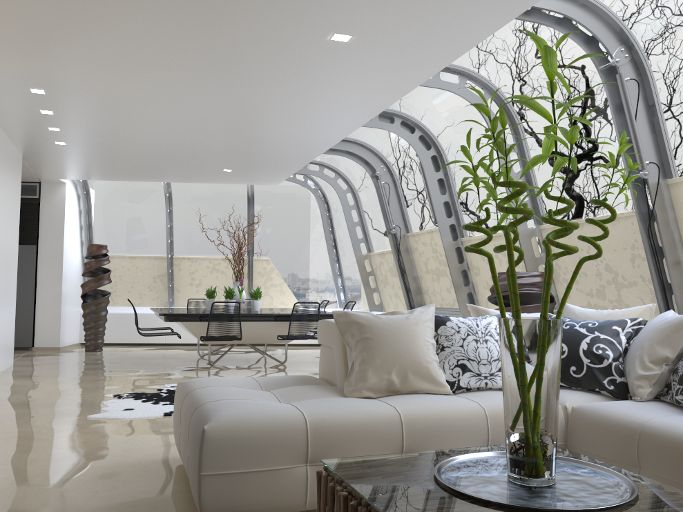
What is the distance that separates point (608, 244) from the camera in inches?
213

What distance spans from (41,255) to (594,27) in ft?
30.9

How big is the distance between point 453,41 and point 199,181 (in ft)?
22.0

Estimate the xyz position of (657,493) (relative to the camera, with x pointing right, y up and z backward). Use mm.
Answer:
(951, -715, -1840)

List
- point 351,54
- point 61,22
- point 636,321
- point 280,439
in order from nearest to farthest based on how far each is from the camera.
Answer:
point 280,439 → point 636,321 → point 61,22 → point 351,54

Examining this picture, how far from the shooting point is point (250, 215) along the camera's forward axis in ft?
38.2

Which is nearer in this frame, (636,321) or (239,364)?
(636,321)

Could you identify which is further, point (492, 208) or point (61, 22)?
point (492, 208)

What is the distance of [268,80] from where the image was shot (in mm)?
5435

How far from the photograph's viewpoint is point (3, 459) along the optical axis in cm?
368

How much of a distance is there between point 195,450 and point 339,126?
490cm

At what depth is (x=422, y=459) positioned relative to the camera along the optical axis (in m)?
2.18

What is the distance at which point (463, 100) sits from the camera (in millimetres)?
6602

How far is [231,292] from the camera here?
8842mm

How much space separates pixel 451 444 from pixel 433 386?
1.34ft

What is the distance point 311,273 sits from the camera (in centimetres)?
1232

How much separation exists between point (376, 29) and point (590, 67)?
6.47ft

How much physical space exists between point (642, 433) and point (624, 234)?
2.91 meters

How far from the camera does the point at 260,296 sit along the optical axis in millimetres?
9134

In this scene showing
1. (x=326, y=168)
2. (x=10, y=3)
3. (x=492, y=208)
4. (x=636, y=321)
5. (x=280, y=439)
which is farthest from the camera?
(x=326, y=168)

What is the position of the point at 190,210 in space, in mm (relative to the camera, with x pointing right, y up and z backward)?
(-2904, 872, -11828)

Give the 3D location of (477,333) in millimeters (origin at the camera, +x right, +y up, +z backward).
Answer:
(775, -443, -3484)

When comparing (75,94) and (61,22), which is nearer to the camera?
(61,22)
